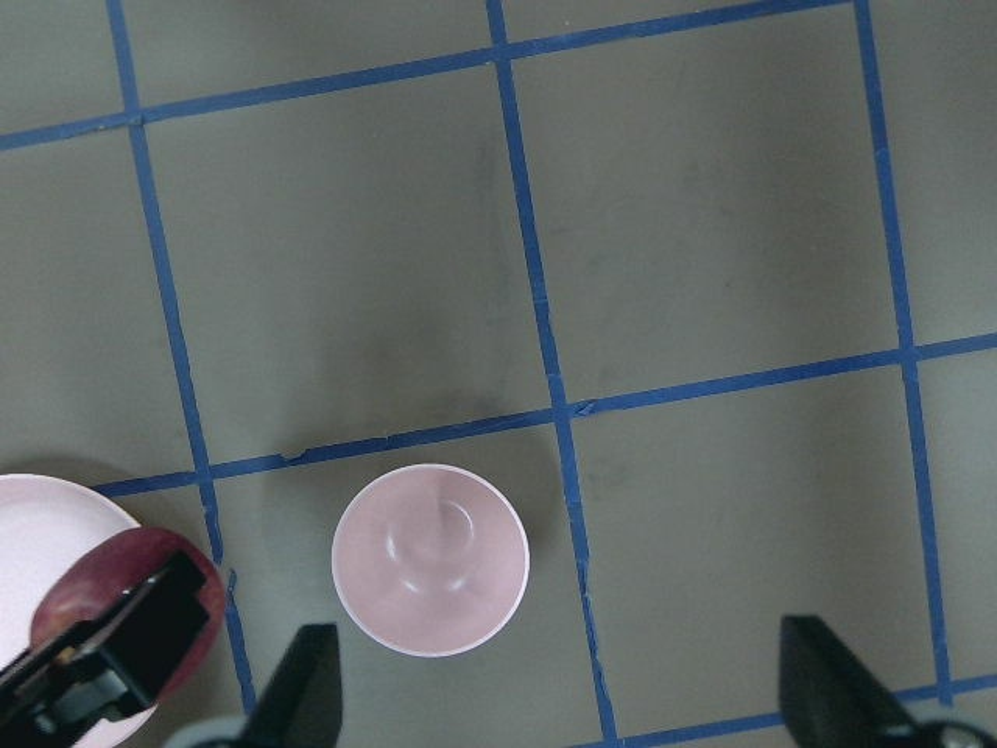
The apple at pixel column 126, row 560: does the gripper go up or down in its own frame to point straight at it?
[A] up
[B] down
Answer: [B]
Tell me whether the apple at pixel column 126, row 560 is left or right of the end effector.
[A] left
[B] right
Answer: [A]
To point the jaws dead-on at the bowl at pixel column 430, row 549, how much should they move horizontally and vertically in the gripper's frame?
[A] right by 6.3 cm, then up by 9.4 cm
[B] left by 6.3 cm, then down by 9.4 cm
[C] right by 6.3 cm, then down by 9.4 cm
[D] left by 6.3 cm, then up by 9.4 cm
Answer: [B]
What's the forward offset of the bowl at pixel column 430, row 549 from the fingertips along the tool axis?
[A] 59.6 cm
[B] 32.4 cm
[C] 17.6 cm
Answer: [B]
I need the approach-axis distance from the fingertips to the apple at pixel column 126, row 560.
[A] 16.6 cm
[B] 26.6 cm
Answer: [A]
